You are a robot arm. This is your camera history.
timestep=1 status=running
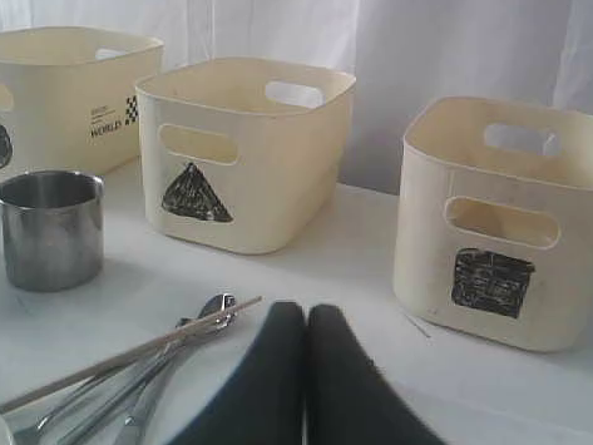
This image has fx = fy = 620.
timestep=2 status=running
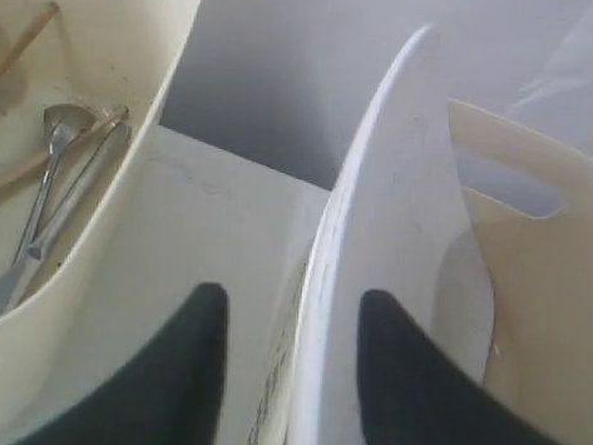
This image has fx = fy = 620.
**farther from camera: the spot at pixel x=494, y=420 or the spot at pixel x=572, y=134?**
The spot at pixel x=572, y=134.

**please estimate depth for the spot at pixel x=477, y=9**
363 millimetres.

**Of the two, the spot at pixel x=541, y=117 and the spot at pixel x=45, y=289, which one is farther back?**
The spot at pixel x=541, y=117.

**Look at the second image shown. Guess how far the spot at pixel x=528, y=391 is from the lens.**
377 millimetres.

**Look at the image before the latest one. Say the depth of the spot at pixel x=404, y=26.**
732 millimetres.

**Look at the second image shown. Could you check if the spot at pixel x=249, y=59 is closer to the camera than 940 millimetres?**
Yes.

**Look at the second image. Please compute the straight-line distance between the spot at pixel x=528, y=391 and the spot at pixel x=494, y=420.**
334 millimetres.

